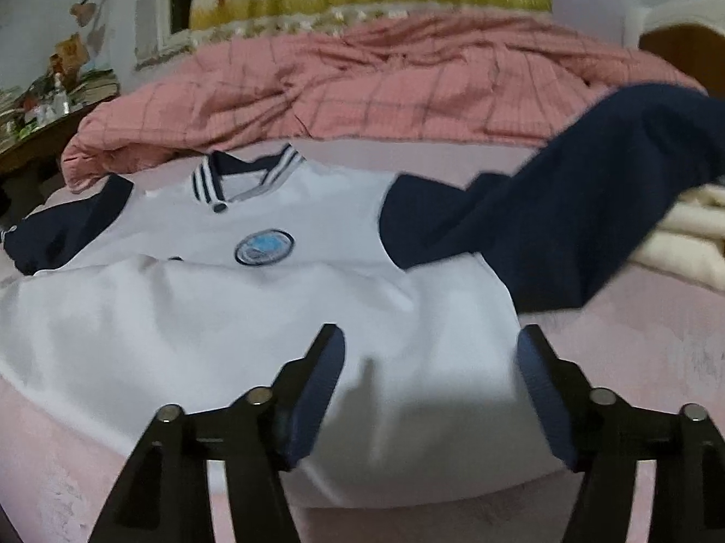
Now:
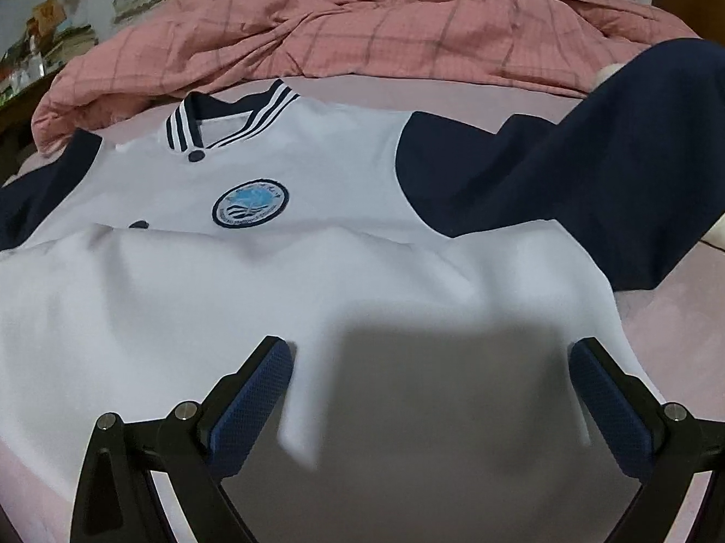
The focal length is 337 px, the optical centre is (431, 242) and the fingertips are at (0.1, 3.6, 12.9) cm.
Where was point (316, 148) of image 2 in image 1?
[317, 204]
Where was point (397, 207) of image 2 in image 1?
[375, 251]
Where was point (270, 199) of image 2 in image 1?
[279, 245]
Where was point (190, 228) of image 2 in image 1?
[218, 262]
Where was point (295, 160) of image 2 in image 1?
[300, 213]
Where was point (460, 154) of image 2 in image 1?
[433, 207]
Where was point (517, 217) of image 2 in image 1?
[455, 252]
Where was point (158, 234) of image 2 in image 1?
[193, 265]
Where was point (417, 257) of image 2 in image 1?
[377, 285]
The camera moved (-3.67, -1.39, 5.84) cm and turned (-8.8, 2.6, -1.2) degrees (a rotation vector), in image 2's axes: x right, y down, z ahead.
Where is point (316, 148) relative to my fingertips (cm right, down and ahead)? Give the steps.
In image 1: (317, 204)
Lens distortion: too large to triangulate
Depth ≈ 28.0 cm
Right of the camera ≈ -10.3 cm
Down from the camera ≈ -8.4 cm
Offset = (right, down, depth) - fingertips = (-10.3, -8.4, 28.0) - (0.1, 3.6, 12.9) = (-10.4, -12.0, 15.1) cm
Is that point where the fingertips would close? no
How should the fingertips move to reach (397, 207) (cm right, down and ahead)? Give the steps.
In image 1: (375, 251)
Lens distortion: small
With the camera's turn undone = (375, 251) rotated by (8.8, -2.6, 1.2) degrees = (359, 197)
Parallax in x = 359 - 397 = -38 px
Pixels from centre = 359 - 431 = -72 px
Depth = (focal length * move right - pixels from centre * move ahead) / parallax = (337 * (-3.67) - (-72) * 5.84) / (-38) = (-1236.79 - (-420.48)) / (-38) = -816.31 / (-38) = 21.5 cm
Right of the camera = (x - centre x) * depth / focal length = (397 - 431) * 21.5 / 337 = -2.2 cm
Down from the camera = (y - centre y) * depth / focal length = (207 - 242) * 21.5 / 337 = -2.2 cm
Offset = (right, down, depth) - fingertips = (-2.2, -2.2, 21.5) - (0.1, 3.6, 12.9) = (-2.3, -5.8, 8.6) cm
Is that point where the fingertips would close? no
